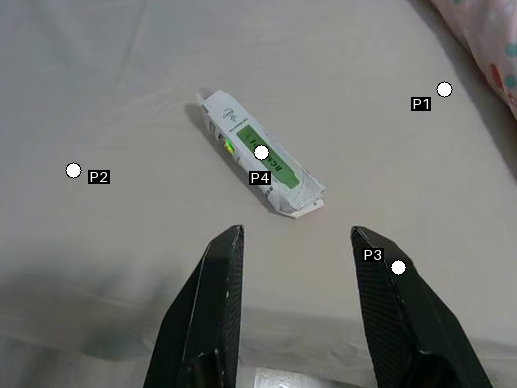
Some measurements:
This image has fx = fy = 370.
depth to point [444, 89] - 428 mm
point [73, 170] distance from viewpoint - 360 mm
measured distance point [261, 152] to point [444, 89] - 245 mm
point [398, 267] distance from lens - 84 mm
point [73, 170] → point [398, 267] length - 348 mm
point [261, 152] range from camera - 340 mm
